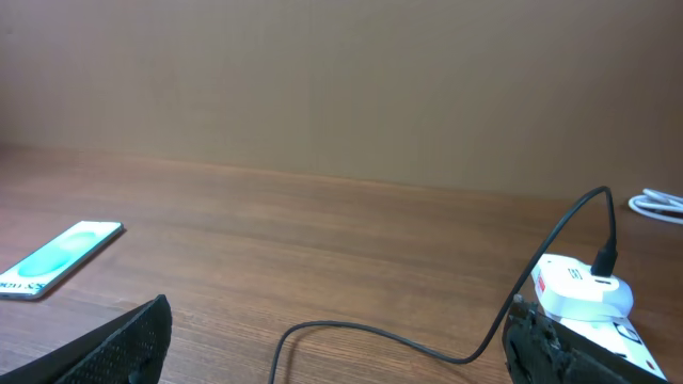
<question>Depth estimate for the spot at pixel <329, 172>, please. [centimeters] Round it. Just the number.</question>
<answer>65</answer>
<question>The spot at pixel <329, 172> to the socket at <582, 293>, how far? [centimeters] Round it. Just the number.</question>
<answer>44</answer>
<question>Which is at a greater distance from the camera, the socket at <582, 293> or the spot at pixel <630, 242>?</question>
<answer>spot at pixel <630, 242></answer>
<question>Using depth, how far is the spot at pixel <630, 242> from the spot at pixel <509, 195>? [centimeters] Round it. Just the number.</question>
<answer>17</answer>
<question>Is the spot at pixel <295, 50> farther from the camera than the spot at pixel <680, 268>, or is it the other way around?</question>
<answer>spot at pixel <295, 50></answer>
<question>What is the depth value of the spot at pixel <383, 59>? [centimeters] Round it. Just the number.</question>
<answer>54</answer>
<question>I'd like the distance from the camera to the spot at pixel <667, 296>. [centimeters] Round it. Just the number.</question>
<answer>37</answer>
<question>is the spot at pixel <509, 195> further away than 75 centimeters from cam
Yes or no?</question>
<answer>no</answer>
